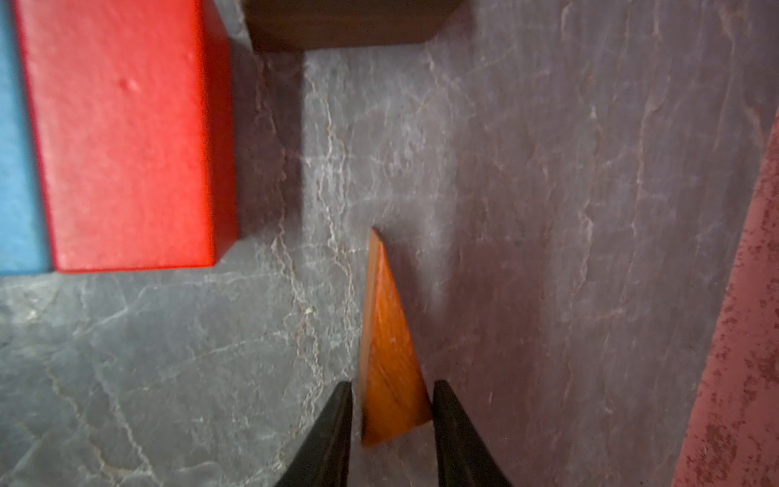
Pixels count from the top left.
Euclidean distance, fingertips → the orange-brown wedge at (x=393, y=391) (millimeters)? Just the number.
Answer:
15
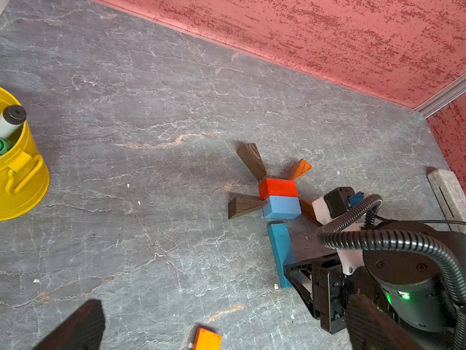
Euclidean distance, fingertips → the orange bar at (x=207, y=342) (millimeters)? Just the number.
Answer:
247
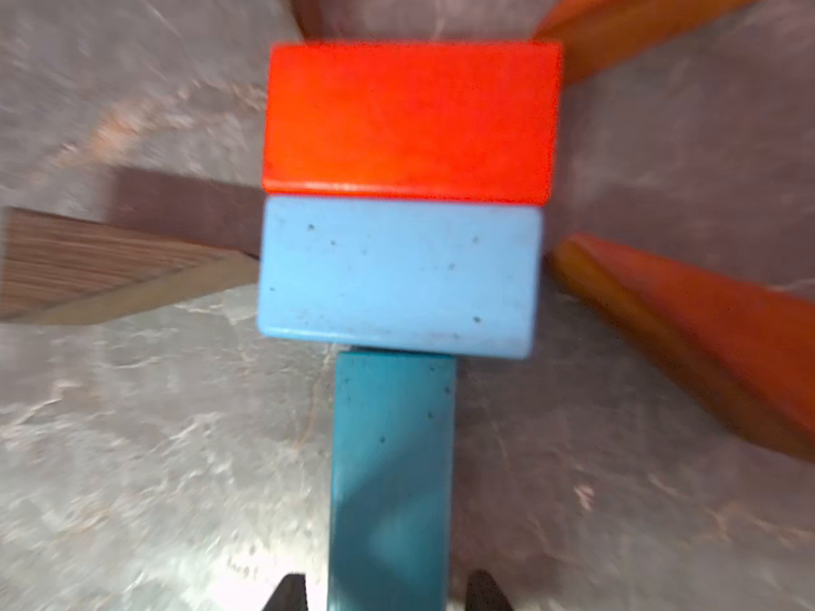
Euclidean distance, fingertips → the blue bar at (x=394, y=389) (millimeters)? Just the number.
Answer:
44
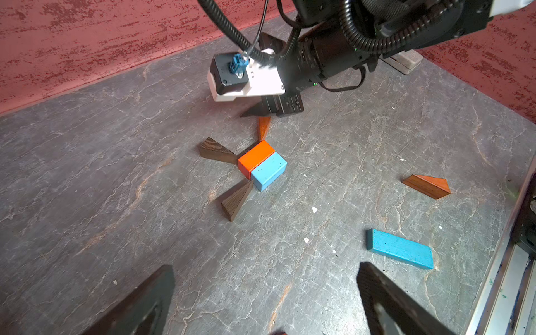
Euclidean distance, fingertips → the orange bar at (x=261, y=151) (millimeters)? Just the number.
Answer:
234
